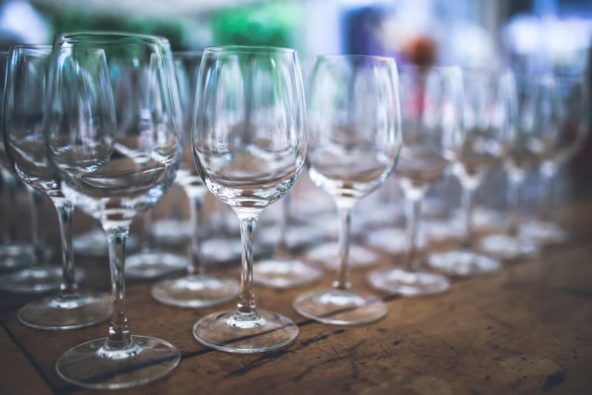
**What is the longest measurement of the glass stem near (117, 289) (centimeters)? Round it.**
7 cm

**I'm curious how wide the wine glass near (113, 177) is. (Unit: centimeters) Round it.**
6 cm

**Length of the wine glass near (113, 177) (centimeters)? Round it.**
20 cm

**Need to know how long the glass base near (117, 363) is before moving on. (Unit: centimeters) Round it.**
7 cm

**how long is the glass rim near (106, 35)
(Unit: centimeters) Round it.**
6 cm

